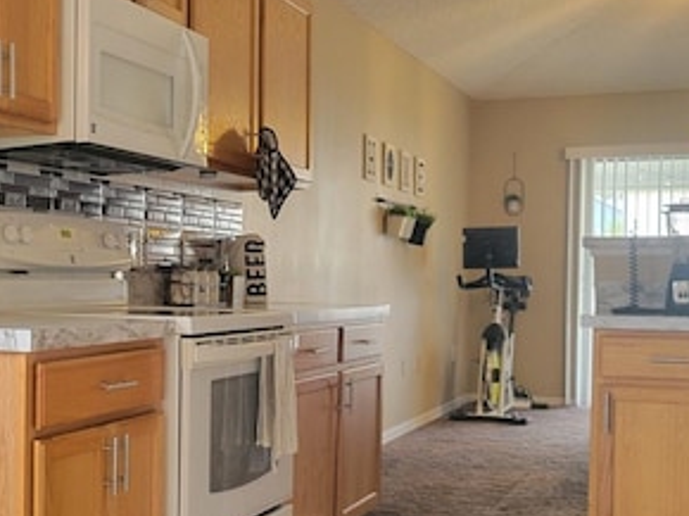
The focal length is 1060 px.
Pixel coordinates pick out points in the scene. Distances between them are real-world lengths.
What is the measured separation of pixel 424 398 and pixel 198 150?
450 centimetres

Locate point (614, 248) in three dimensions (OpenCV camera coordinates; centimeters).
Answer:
(93, -3, 393)

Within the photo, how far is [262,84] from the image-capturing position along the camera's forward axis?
12.7ft

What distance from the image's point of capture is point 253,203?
4.61m

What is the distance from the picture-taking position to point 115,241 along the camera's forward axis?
3305 millimetres

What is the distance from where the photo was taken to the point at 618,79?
8.37m

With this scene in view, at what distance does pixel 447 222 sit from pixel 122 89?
18.3 feet

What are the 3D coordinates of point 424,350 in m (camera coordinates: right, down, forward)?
(0.54, 0.65, 7.57)

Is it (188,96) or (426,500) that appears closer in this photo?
(188,96)

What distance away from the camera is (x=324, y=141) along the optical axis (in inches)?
217

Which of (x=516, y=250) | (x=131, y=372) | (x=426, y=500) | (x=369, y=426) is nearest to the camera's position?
(x=131, y=372)

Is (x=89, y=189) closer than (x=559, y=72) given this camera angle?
Yes

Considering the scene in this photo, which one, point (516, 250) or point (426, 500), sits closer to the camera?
point (426, 500)

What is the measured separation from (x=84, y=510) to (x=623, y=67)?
679 cm

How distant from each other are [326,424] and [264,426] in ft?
2.52

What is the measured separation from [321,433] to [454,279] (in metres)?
4.97

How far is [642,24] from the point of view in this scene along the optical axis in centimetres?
747

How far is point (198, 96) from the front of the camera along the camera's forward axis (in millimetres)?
3205

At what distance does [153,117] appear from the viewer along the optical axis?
302 centimetres

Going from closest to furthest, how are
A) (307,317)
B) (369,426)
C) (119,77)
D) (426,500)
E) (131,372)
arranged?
1. (131,372)
2. (119,77)
3. (307,317)
4. (369,426)
5. (426,500)

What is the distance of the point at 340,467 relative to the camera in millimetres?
3726

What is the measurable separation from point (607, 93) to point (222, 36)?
566cm

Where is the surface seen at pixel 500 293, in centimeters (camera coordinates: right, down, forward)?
(113, 27, 810)
